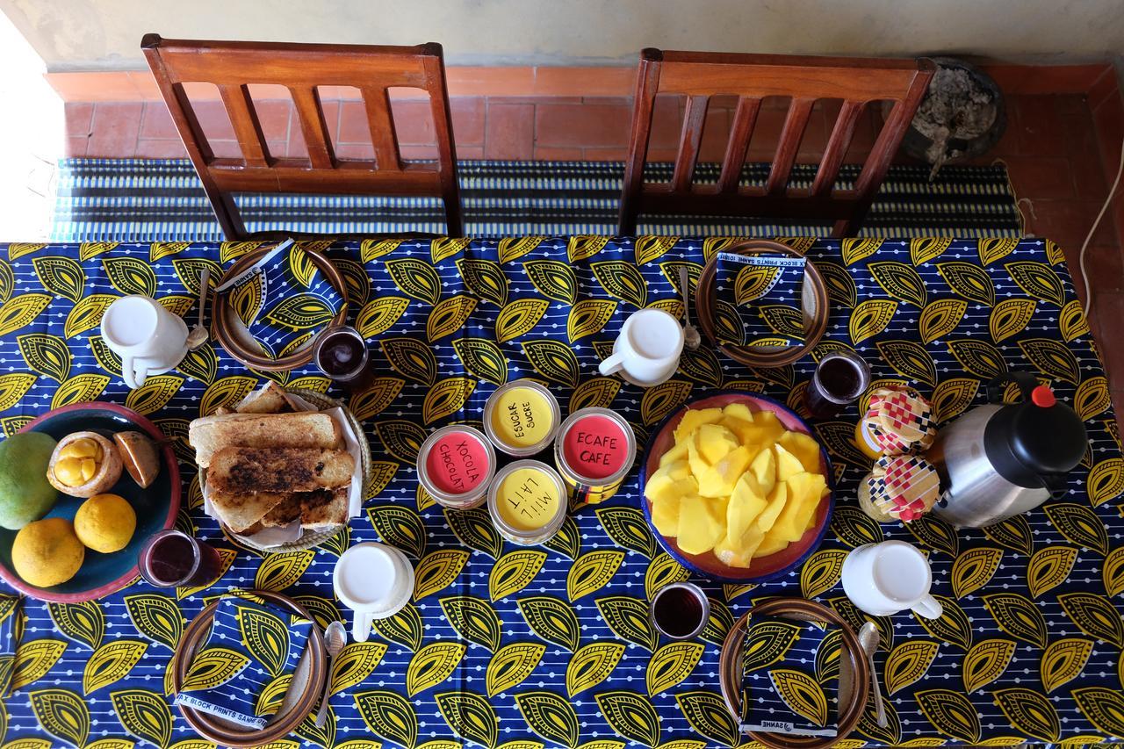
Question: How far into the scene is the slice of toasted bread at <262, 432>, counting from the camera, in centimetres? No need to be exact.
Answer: 124 cm, roughly.

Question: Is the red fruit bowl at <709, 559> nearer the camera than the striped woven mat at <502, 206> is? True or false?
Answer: true

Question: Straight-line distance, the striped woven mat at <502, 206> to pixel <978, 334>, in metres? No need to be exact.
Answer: My estimate is 1.13 m.

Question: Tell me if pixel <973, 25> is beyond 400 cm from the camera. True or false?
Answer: false

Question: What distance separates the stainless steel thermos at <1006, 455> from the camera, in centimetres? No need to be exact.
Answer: Somewhere near 117 cm.

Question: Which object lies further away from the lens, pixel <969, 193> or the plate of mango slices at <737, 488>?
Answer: Pixel <969, 193> is farther.

